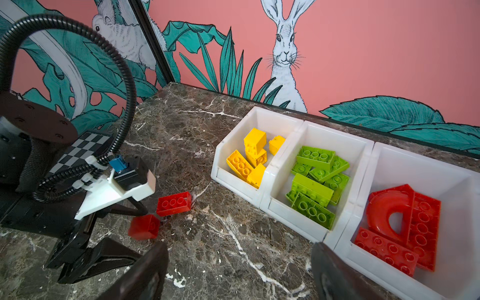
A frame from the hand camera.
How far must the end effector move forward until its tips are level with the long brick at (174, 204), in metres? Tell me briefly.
Something like 0.195 m.
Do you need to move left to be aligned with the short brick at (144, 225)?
Yes.
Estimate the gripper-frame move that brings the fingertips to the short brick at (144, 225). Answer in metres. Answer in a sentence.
It's 0.173 m to the left, 0.159 m down and 0.157 m forward in the gripper's frame.
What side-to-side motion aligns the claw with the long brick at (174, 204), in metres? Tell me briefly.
0.129 m to the left, roughly.
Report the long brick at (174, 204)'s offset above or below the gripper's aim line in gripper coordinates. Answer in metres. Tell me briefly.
Go 0.145 m down.
